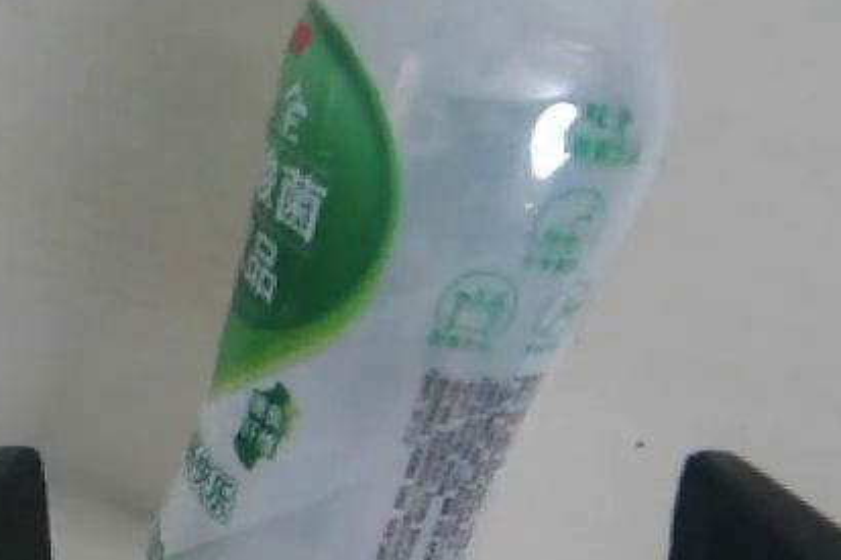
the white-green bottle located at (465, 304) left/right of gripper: right
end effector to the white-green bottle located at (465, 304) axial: 3.3 cm
